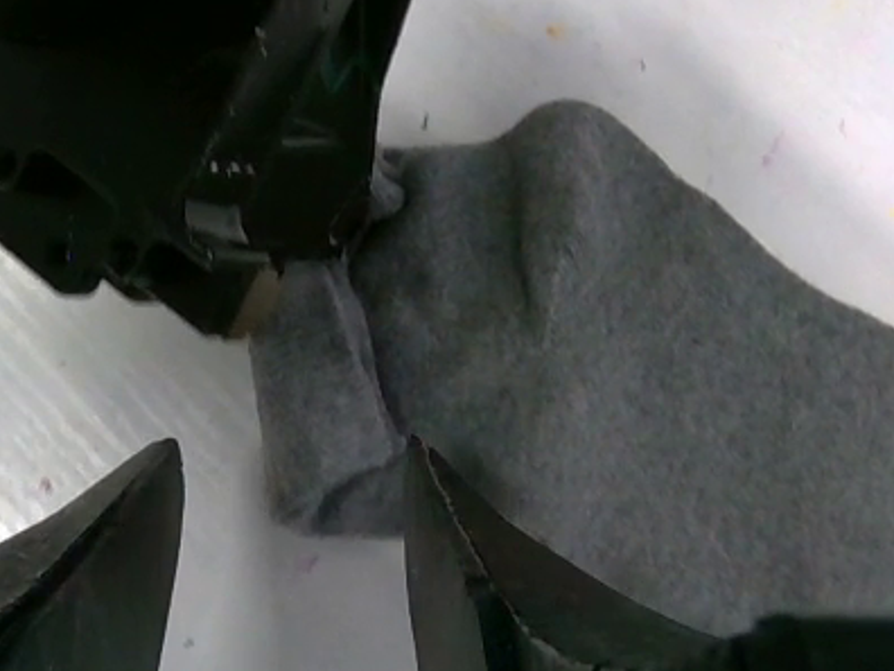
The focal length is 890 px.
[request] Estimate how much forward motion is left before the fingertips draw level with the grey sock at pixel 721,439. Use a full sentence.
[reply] For the fingertips to be even with the grey sock at pixel 721,439, the arm must advance 1.1 inches.
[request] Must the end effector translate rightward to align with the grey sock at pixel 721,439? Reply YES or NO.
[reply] YES
